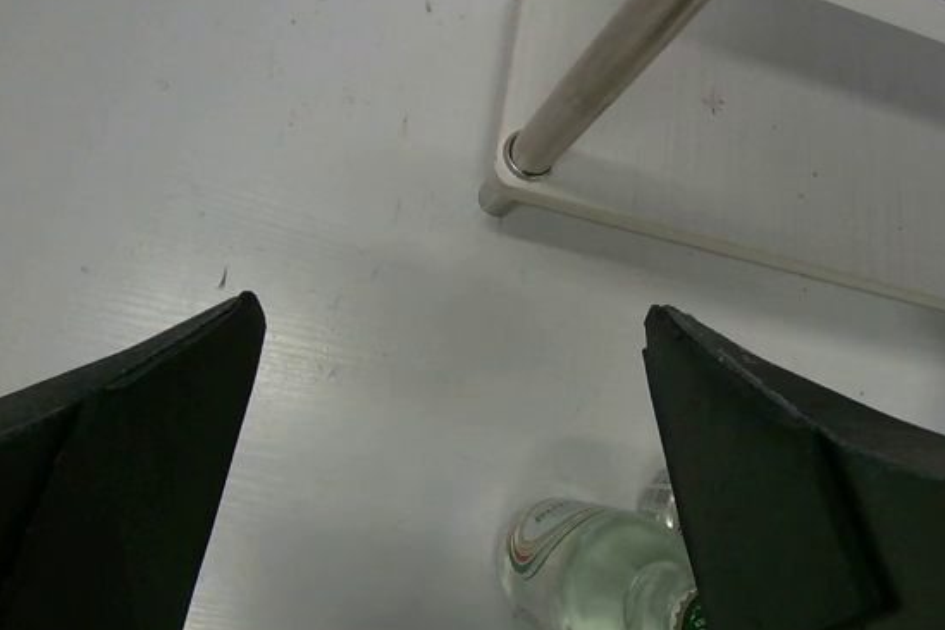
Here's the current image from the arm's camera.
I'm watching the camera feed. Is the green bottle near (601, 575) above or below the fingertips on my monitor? below
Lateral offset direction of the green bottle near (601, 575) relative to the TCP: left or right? right
